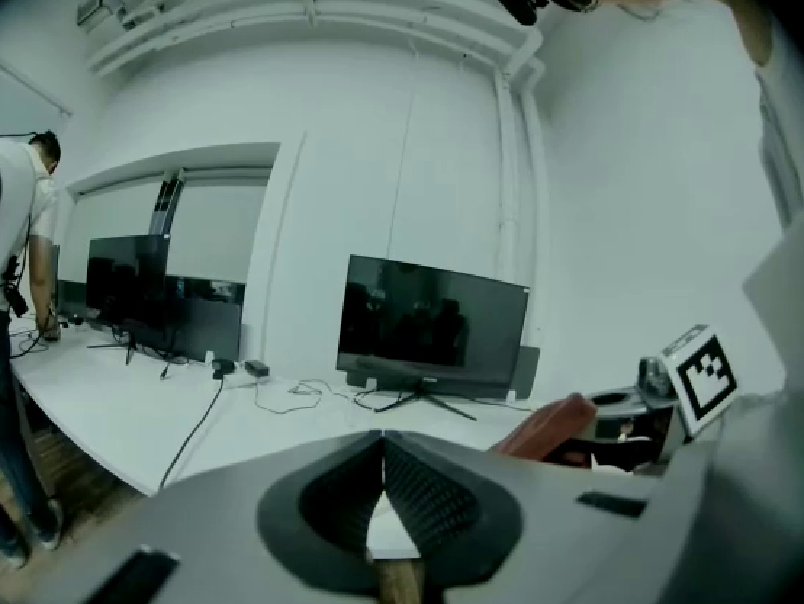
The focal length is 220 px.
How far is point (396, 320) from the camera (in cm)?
66.9
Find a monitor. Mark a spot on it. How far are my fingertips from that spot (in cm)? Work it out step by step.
Where the fingertips would meet: pixel (399, 425), depth ≈ 11.0 cm
Monitor: pixel (412, 323), depth ≈ 67.2 cm
Ahead = object depth - fingertip depth = 67.2 - 11.0 = 56.2 cm
Right of the fingertips ≈ 8.1 cm
Down from the fingertips ≈ -5.7 cm
Distance = √(ahead² + right² + down²) = √(56.2² + 8.1² + (-5.7)²) = 57.1 cm
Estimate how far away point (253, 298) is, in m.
0.815
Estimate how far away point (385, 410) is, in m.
0.652
